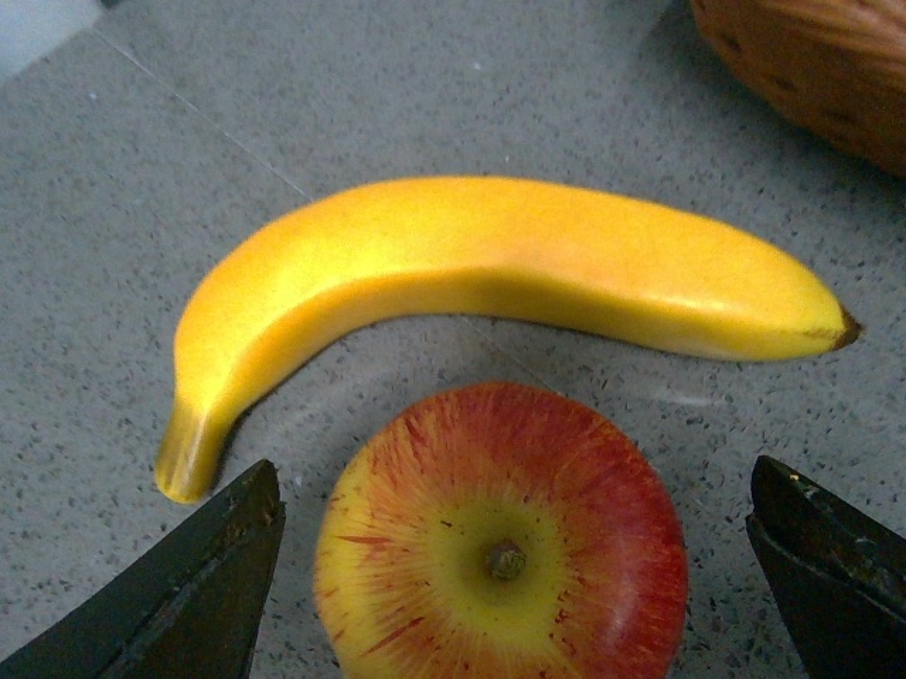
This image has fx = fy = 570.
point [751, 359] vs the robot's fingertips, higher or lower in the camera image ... Higher
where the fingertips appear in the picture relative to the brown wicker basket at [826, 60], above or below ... Below
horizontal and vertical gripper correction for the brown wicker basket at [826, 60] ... Right: 8.5 centimetres; up: 6.2 centimetres
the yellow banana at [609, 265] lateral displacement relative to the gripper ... Right: 3.3 centimetres
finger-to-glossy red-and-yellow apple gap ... 1.4 centimetres
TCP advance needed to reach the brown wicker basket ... 8.1 centimetres
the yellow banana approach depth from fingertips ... 6.2 centimetres
